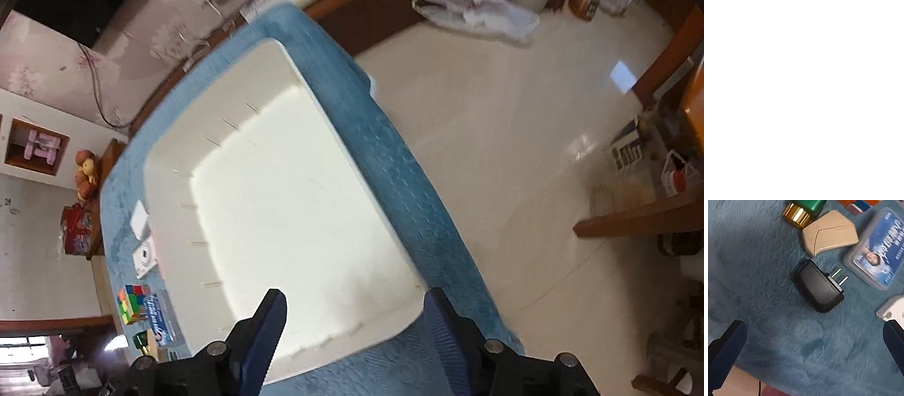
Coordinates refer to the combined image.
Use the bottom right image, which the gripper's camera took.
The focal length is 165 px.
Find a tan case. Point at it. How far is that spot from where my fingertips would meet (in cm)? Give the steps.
Where the fingertips would meet: at (813, 317), depth: about 13.1 cm
Tan case: at (830, 236), depth: about 19.6 cm
Ahead = object depth - fingertip depth = 19.6 - 13.1 = 6.5 cm
Right of the fingertips: about 2.1 cm
Down from the fingertips: about -8.1 cm
Total distance = sqrt(ahead^2 + right^2 + down^2) = sqrt(6.5^2 + 2.1^2 + (-8.1)^2) = 10.6 cm
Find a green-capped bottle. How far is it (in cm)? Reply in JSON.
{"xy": [804, 204], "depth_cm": 18.5}
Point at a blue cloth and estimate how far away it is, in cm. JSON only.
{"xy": [749, 224], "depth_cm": 20.4}
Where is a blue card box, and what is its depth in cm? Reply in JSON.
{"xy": [883, 248], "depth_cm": 19.7}
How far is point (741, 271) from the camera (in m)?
0.20
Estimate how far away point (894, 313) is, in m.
0.22
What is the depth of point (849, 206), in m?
0.21
